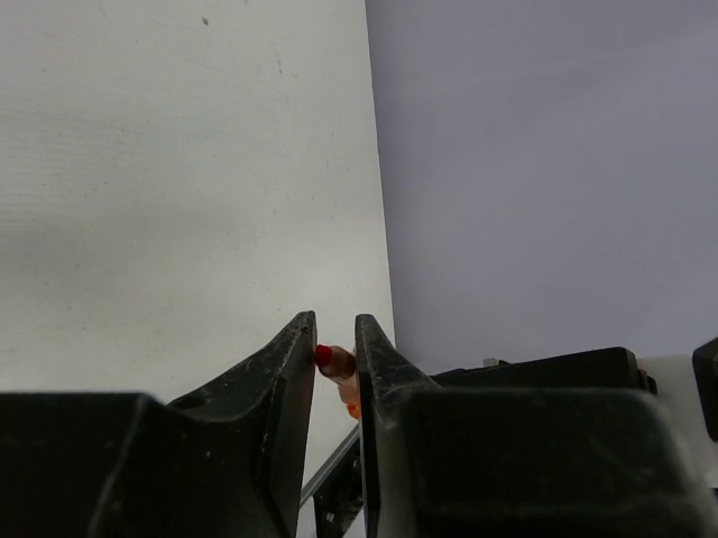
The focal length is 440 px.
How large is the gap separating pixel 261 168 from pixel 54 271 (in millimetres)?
229

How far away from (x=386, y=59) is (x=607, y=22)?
0.333 m

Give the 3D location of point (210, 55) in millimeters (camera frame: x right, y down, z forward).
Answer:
(-121, -188, 377)

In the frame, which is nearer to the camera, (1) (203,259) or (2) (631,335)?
(1) (203,259)

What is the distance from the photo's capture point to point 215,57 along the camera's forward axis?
0.383 m

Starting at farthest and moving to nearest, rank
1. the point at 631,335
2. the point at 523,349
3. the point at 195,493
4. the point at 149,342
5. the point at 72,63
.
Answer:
the point at 523,349 > the point at 631,335 > the point at 149,342 > the point at 72,63 > the point at 195,493

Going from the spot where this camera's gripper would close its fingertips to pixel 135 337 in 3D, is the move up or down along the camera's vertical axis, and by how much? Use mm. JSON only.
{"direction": "down", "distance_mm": 29}

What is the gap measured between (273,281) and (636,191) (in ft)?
1.814

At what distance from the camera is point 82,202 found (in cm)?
27.3

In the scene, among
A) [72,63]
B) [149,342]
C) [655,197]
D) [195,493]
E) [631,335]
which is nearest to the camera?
[195,493]

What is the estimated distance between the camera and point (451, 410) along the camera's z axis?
3.4 centimetres

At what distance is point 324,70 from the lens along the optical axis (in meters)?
0.565

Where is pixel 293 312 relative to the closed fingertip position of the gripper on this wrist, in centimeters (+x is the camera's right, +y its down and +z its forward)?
(-5.8, 2.6, 33.8)

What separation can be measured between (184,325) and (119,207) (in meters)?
0.103

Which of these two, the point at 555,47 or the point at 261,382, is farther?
the point at 555,47

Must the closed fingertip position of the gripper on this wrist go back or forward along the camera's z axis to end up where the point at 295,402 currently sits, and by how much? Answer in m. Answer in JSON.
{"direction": "back", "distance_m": 0.054}

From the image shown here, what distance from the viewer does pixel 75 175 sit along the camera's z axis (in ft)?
0.884

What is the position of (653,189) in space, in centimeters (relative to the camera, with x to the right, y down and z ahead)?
(44.2, -12.2, 63.6)

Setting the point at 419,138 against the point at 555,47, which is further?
the point at 419,138

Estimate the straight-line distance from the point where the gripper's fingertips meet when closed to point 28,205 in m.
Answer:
0.208

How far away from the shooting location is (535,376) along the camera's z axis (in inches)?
8.66

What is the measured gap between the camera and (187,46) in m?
0.354

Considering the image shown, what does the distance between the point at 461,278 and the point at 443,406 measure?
767 millimetres

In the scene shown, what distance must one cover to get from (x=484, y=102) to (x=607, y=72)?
17.5cm

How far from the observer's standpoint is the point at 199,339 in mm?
361

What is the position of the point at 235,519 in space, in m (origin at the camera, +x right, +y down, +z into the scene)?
(-0.016, 0.034, 0.060)

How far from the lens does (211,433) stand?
4.5 centimetres
